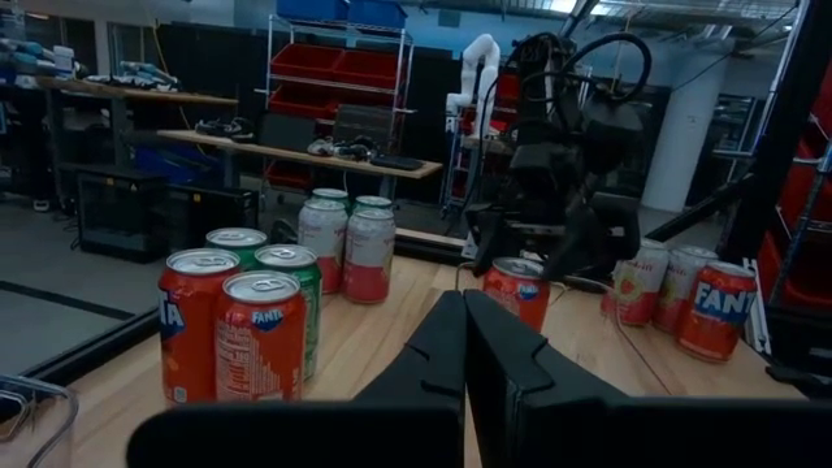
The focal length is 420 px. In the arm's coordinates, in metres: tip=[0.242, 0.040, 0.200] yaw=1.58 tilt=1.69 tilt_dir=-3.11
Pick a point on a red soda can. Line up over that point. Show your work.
Red soda can: pixel (515, 286)
Going straight down, the gripper lands: below the picture
Error right in the picture: about 0.086 m
Error up in the picture: about 0.260 m
Picture right, in the arm's axes = (cos(yaw), sin(yaw)) = (cos(1.58), sin(1.58)) = (-0.009, 1.000)
Picture up, in the arm's axes = (-sin(yaw), cos(yaw)) = (-1.000, -0.009)
Move = error right * picture right + error up * picture up = 0.086 * (-0.009, 1.000) + 0.260 * (-1.000, -0.009) = (-0.261, 0.084) m
Target = tip + move = (0.242, 0.040) + (-0.261, 0.084) = (-0.019, 0.124) m
Distance to move = sqrt((-0.261)^2 + 0.084^2) = 0.274 m
Lined up already (within 0.02 m)? 0.274 >= 0.02, so no
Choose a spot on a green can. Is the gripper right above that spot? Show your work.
Green can: pixel (238, 239)
Going straight down, the gripper lands: below the picture
Error right in the picture: about -0.173 m
Error up in the picture: about 0.280 m
Picture right, in the arm's axes = (cos(yaw), sin(yaw)) = (cos(1.58), sin(1.58)) = (-0.009, 1.000)
Picture up, in the arm's axes = (-sin(yaw), cos(yaw)) = (-1.000, -0.009)
Move = error right * picture right + error up * picture up = -0.173 * (-0.009, 1.000) + 0.280 * (-1.000, -0.009) = (-0.278, -0.176) m
Target = tip + move = (0.242, 0.040) + (-0.278, -0.176) = (-0.036, -0.136) m
Distance to move = sqrt((-0.278)^2 + (-0.176)^2) = 0.329 m
Lined up (within 0.02 m)? 0.329 >= 0.02, so no
